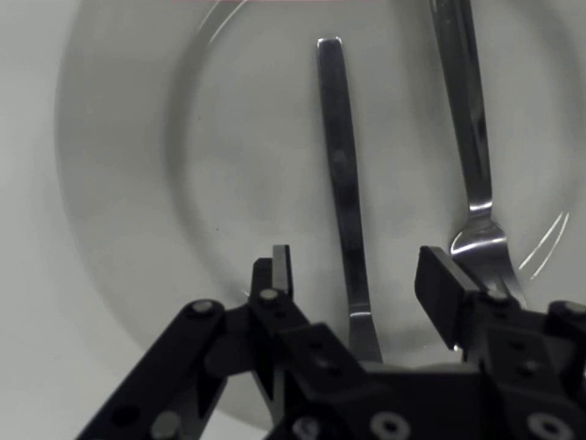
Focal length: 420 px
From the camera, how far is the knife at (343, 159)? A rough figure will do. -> Approx. 7 in
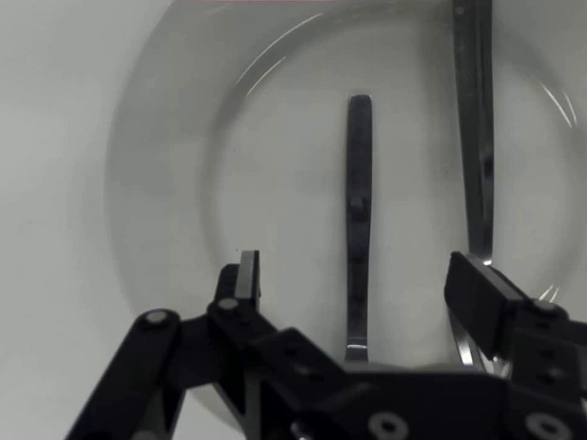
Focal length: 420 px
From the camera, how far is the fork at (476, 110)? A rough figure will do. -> Approx. 7 in
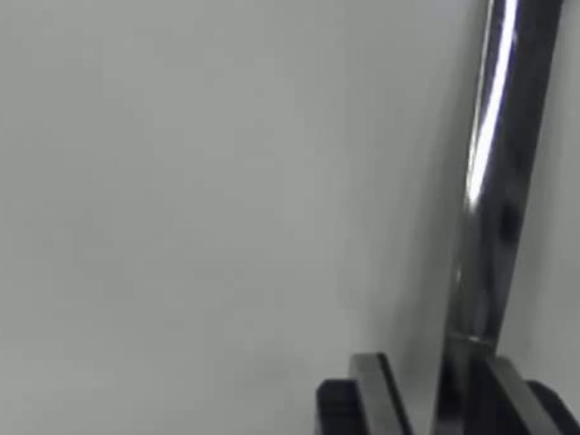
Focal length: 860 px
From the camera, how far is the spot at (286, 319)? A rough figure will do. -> Approx. 7 in
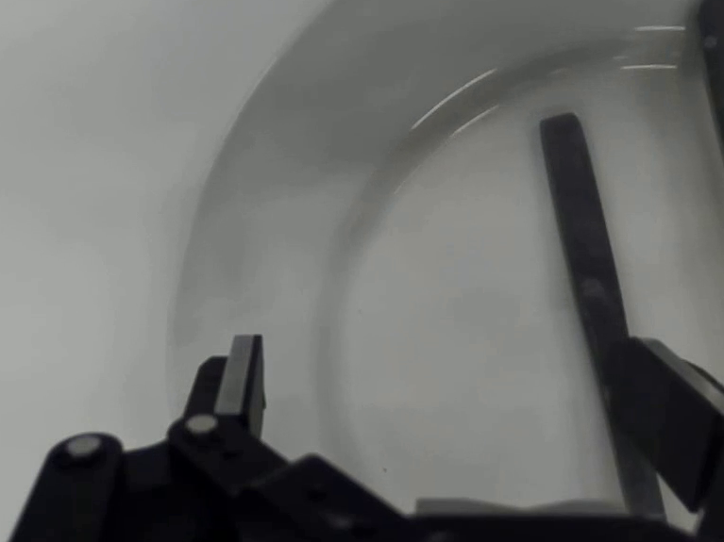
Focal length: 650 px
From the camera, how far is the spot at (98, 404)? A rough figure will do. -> Approx. 8 in
